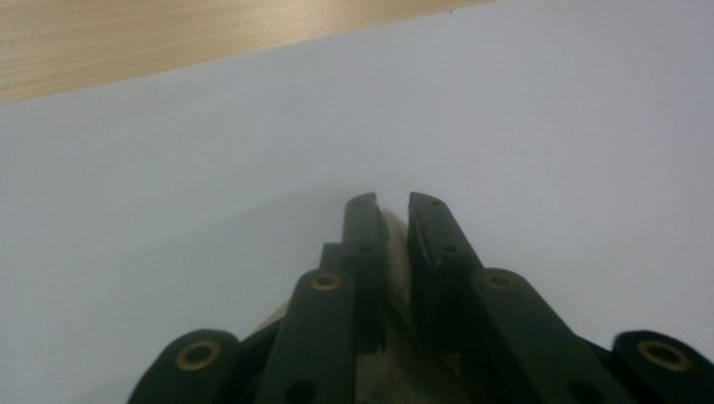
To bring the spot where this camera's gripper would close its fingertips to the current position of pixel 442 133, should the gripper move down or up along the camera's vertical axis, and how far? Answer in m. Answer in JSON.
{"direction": "up", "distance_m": 0.035}

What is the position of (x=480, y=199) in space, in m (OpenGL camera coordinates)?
(0.046, 0.001, -0.136)

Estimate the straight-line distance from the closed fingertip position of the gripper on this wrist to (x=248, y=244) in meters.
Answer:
0.046

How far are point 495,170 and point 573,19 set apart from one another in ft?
0.363

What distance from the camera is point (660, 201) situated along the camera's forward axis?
0.145m

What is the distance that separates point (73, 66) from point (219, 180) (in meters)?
0.107

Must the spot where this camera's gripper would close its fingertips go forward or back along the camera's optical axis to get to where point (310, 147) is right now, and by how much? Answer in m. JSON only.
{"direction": "forward", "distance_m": 0.023}

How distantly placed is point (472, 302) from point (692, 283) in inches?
4.65

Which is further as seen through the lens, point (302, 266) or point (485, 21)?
point (485, 21)

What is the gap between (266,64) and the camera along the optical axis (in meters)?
0.150

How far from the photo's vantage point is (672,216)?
14.3 cm

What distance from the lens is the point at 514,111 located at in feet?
0.510

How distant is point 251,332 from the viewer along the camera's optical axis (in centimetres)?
10.5

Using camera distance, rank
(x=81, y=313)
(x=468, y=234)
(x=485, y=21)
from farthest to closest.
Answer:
(x=485, y=21)
(x=468, y=234)
(x=81, y=313)

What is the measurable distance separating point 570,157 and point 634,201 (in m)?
0.029

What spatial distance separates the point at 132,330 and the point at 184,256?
0.025 metres

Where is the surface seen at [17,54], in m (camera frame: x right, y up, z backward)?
(-0.154, 0.067, -0.164)

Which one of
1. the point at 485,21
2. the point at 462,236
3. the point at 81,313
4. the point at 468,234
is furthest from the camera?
the point at 485,21

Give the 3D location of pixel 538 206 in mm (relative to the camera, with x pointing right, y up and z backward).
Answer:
(68, -1, -137)

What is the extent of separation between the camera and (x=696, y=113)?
0.169 metres

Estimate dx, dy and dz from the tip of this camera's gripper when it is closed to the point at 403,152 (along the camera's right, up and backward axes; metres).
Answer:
(0.008, 0.027, -0.027)

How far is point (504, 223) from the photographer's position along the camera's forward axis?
0.133 metres

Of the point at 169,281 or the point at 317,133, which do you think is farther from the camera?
the point at 317,133

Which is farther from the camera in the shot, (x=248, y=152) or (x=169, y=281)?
(x=248, y=152)

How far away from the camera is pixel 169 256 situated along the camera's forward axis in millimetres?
114

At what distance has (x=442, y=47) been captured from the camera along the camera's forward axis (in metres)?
0.166

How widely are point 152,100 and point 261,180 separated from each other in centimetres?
5.4
